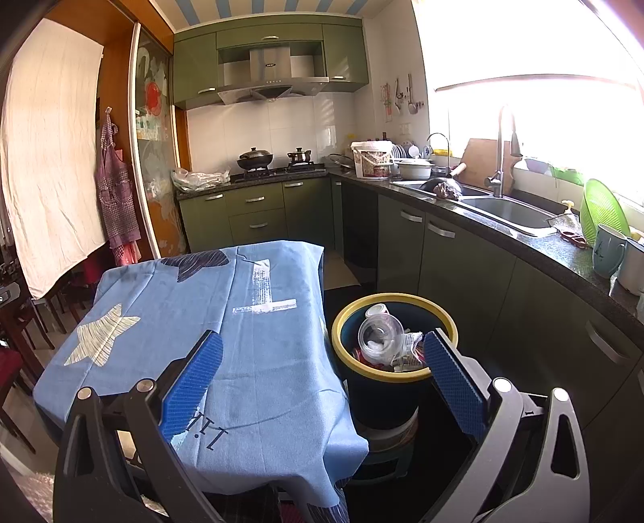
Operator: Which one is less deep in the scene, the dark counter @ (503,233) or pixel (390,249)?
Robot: The nearer one is the dark counter @ (503,233).
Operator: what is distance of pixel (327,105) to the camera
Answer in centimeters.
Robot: I'd say 215 centimeters.
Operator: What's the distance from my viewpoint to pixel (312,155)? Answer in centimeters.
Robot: Maybe 234 centimeters.
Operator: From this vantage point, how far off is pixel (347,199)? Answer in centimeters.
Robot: 163 centimeters from the camera.
